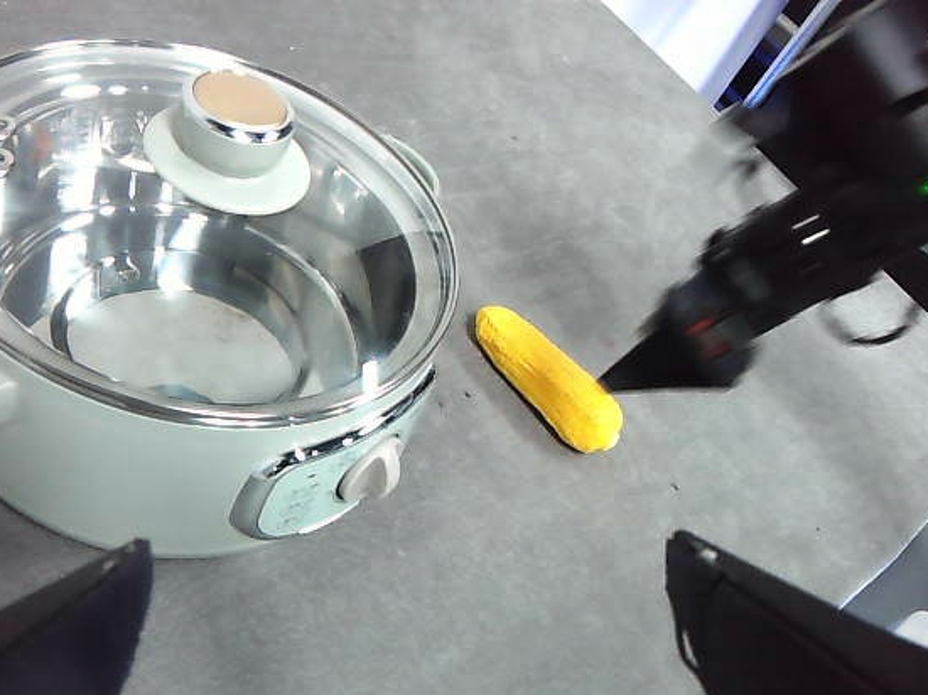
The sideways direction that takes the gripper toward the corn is right.
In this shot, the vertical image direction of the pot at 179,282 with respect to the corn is up.
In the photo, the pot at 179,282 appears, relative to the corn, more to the left.
